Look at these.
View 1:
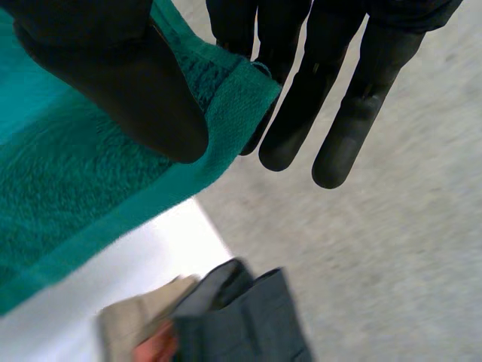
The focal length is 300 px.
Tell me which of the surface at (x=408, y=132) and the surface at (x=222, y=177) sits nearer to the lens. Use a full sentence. Depth-wise, of the surface at (x=408, y=132) and the surface at (x=222, y=177), the nearer is the surface at (x=408, y=132).
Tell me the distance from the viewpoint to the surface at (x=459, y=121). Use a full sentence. From where the picture was taken, the surface at (x=459, y=121) is about 55.1 centimeters away.
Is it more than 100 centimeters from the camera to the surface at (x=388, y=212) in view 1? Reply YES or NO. NO
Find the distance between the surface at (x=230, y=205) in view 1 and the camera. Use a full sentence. The surface at (x=230, y=205) in view 1 appears at a camera distance of 71.7 centimeters.
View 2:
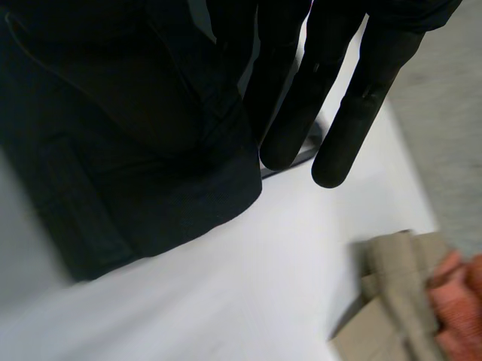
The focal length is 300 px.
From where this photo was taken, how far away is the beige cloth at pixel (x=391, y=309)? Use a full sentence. The camera's distance to the beige cloth at pixel (x=391, y=309) comes out to 28.7 centimeters.
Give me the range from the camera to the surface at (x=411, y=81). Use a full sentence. Measured from the camera, the surface at (x=411, y=81) is 60.1 centimeters away.
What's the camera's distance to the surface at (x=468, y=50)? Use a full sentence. The camera's distance to the surface at (x=468, y=50) comes out to 53.3 centimeters.
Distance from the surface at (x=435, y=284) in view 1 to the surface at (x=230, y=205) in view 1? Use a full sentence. The distance from the surface at (x=230, y=205) in view 1 to the surface at (x=435, y=284) in view 1 is 47.4 centimeters.
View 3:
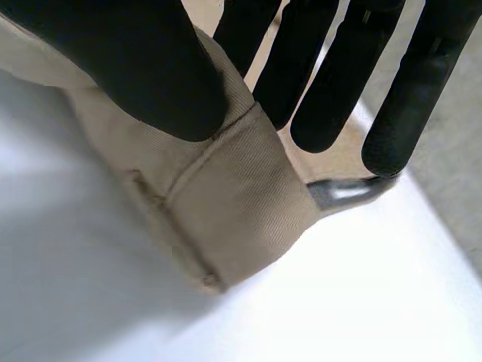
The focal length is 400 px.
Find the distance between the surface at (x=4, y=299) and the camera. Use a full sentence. In camera coordinates, the surface at (x=4, y=299) has a depth of 13.7 centimeters.
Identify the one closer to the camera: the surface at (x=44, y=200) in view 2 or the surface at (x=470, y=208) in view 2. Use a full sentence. For the surface at (x=44, y=200) in view 2 versus the surface at (x=470, y=208) in view 2, closer to the camera is the surface at (x=44, y=200) in view 2.
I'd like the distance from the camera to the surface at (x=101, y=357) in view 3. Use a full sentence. The distance between the lens and the surface at (x=101, y=357) in view 3 is 14.9 centimeters.
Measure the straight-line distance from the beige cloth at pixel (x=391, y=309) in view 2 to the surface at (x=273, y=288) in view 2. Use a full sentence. Between the beige cloth at pixel (x=391, y=309) in view 2 and the surface at (x=273, y=288) in view 2, the distance is 12.7 centimeters.
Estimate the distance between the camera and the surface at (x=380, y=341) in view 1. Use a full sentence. The camera is separated from the surface at (x=380, y=341) in view 1 by 68.4 centimeters.
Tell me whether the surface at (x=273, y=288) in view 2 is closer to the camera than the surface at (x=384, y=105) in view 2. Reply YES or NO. YES
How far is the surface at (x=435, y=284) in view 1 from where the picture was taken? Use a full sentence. The surface at (x=435, y=284) in view 1 lies at roughly 62.4 centimeters from the camera.
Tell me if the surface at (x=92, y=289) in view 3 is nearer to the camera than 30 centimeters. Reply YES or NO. YES
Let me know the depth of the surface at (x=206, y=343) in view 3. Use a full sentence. The estimated depth of the surface at (x=206, y=343) in view 3 from the camera is 18.0 centimeters.
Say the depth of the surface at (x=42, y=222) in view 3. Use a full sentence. The surface at (x=42, y=222) in view 3 is at a depth of 15.9 centimeters.
